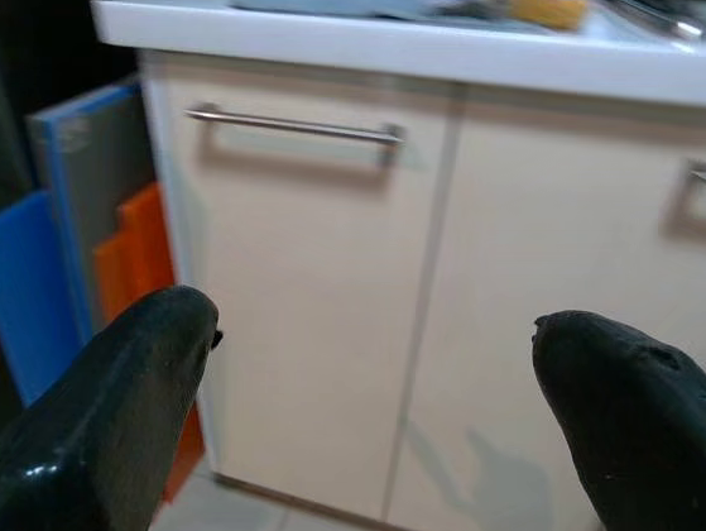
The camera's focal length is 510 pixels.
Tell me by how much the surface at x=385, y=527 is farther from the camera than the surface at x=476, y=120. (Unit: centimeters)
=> The camera's distance to the surface at x=385, y=527 is greater than its distance to the surface at x=476, y=120 by 42.0 centimetres.
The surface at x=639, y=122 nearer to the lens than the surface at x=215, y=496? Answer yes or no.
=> yes
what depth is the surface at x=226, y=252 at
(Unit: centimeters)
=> Along the camera's viewing axis, the surface at x=226, y=252 is 56.7 centimetres out.
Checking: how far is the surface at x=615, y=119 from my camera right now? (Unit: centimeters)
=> The picture puts the surface at x=615, y=119 at a depth of 40.6 centimetres.
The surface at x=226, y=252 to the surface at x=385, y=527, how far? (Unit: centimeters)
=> The 3D distance between the surface at x=226, y=252 and the surface at x=385, y=527 comes to 57.5 centimetres.
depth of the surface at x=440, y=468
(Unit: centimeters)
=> The surface at x=440, y=468 has a depth from the camera of 68.8 centimetres.
